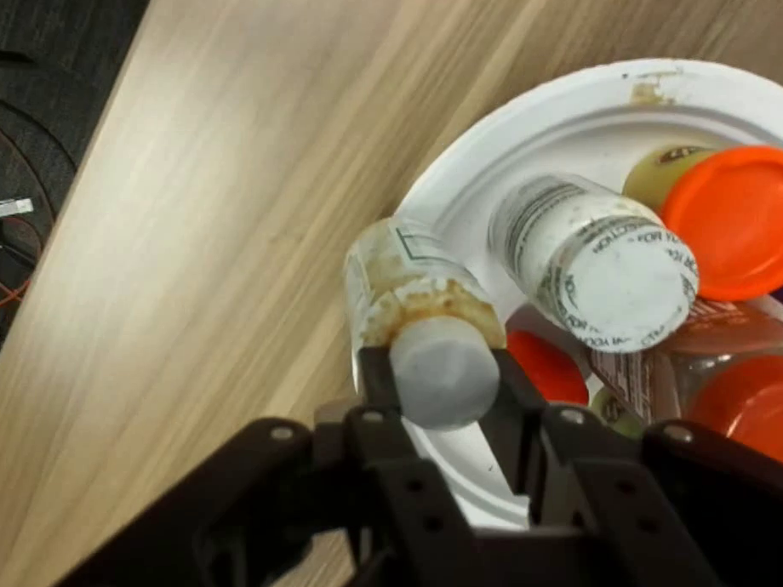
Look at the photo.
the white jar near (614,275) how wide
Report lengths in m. 0.044
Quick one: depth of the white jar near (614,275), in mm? 179
